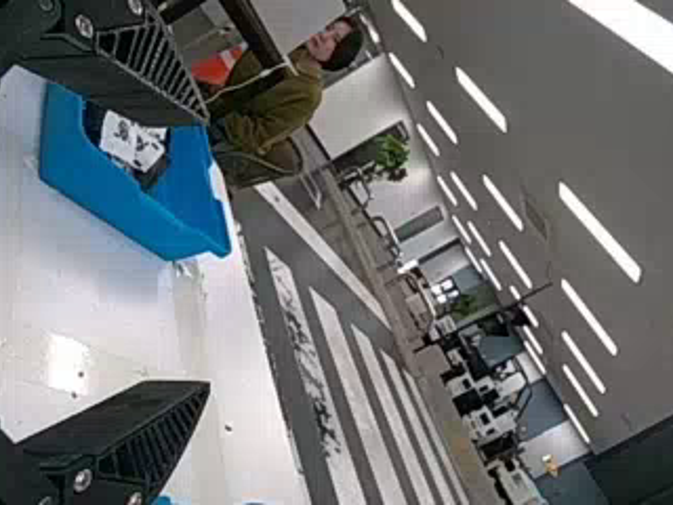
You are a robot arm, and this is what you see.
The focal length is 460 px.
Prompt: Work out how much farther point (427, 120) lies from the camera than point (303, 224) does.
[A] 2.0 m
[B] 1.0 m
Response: A

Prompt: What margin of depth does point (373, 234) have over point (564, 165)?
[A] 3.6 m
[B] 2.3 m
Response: A

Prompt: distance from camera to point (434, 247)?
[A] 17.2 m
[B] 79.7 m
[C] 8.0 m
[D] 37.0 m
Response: C

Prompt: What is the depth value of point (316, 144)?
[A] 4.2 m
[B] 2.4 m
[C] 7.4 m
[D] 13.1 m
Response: C

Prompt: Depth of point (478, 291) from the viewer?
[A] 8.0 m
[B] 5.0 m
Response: A

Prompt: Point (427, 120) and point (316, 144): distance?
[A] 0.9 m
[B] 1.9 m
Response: B

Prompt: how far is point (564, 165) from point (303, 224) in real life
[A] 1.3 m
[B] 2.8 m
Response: B

